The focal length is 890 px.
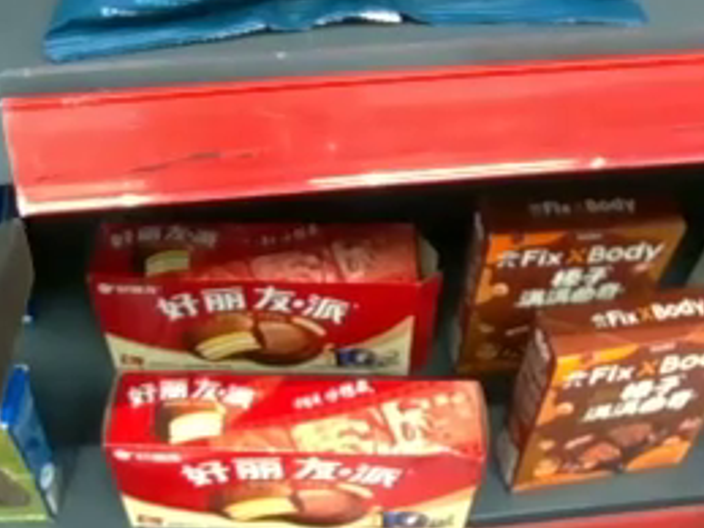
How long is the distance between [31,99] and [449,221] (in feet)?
1.561

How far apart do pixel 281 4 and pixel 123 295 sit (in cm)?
40.3

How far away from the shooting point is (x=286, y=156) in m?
0.323

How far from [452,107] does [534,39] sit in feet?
0.132

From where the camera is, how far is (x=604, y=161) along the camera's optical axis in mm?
354

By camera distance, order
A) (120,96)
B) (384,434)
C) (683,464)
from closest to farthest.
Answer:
(120,96), (384,434), (683,464)

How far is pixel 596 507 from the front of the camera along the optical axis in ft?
2.524

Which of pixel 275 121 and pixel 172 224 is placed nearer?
pixel 275 121

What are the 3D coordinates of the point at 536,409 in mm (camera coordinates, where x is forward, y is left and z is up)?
(676, -138, -109)

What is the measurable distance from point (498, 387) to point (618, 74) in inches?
18.27

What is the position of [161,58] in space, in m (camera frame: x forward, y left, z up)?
(0.312, 0.067, 0.072)

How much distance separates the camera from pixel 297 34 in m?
0.327

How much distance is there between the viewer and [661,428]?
2.427 ft

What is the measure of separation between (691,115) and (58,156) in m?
0.241

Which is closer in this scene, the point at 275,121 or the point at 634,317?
the point at 275,121

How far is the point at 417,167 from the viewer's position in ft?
1.100

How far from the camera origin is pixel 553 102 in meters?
0.339

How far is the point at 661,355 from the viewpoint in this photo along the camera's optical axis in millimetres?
656

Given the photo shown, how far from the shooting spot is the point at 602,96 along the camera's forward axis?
0.343 meters

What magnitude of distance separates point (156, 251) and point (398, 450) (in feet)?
0.783

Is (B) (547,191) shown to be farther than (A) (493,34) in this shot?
Yes

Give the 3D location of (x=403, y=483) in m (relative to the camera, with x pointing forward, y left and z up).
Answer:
(0.665, -0.038, -0.163)

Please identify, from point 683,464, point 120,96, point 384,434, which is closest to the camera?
point 120,96
